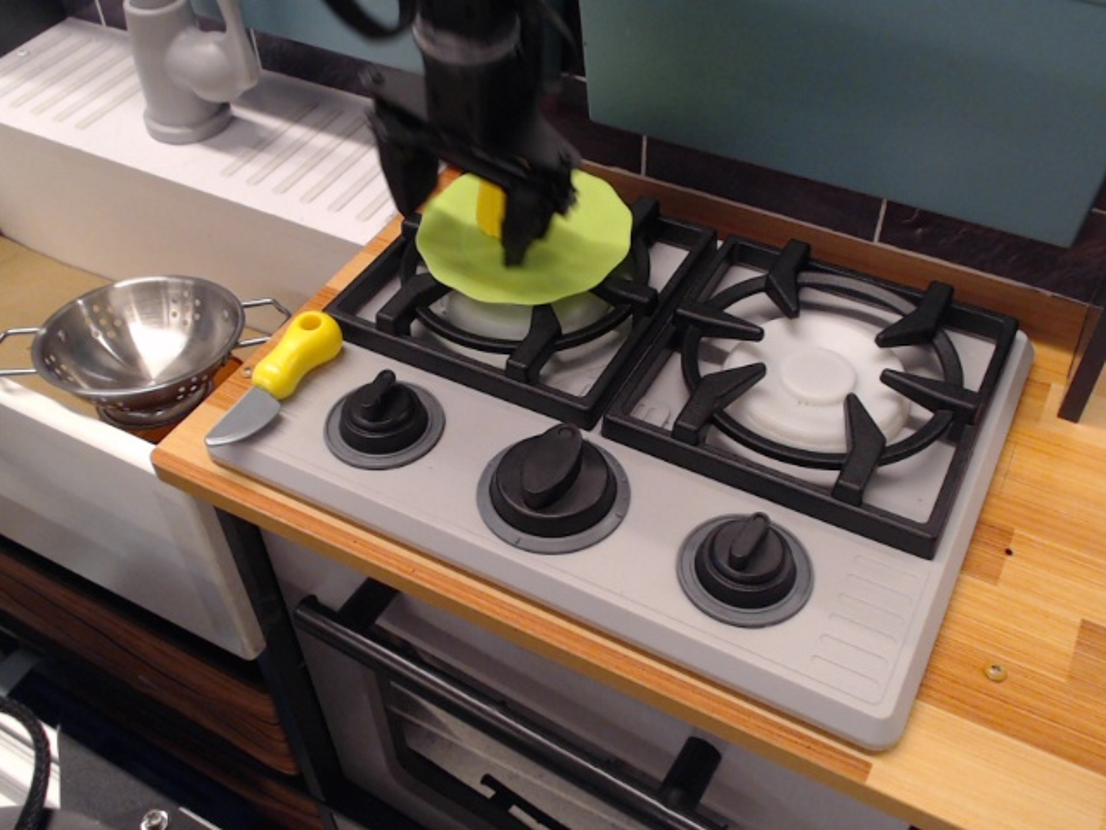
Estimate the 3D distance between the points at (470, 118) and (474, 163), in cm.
3.6
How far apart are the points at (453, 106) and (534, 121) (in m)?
0.04
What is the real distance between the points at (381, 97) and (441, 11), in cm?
7.4
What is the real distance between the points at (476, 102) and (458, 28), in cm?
3.5
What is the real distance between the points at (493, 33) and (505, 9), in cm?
1.0
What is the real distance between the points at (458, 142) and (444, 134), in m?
0.007
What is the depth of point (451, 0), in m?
0.37
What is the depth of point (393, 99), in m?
0.44
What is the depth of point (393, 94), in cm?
44.2
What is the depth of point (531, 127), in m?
0.44
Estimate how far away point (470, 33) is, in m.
0.38
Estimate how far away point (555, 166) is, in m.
0.43
